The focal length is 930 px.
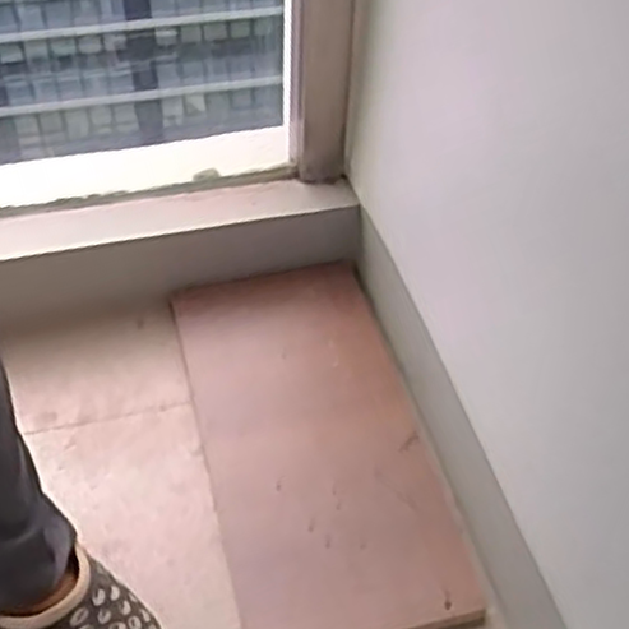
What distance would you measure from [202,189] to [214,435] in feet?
0.963

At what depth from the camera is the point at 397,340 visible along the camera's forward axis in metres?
1.010

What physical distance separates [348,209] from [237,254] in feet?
0.461

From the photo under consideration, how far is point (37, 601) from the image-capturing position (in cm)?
75.2

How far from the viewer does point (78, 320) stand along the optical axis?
3.442ft

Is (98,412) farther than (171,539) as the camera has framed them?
Yes

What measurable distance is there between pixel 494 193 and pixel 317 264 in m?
0.396

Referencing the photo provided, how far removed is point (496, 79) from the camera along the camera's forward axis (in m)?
0.681

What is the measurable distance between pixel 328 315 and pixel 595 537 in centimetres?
45.1

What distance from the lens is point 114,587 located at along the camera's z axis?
2.626 ft

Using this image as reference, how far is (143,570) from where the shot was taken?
0.861 m

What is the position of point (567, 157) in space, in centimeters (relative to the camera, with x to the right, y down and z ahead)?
(16.5, -10.2, 60.4)

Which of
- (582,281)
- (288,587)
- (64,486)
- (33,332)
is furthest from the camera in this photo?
(33,332)

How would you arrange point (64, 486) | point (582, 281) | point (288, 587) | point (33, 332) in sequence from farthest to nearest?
point (33, 332) > point (64, 486) > point (288, 587) > point (582, 281)

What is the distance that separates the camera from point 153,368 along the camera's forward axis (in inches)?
39.60

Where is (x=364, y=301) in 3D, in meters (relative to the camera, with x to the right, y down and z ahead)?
(0.056, -0.014, 1.045)

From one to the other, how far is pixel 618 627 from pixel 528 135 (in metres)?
0.343

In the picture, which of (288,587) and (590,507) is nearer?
(590,507)

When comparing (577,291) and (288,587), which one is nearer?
(577,291)

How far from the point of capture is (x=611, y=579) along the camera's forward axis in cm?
63.1

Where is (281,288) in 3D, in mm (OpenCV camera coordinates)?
(-37, -29, 1065)

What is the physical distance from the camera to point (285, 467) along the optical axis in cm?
91.4

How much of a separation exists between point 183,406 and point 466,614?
356mm
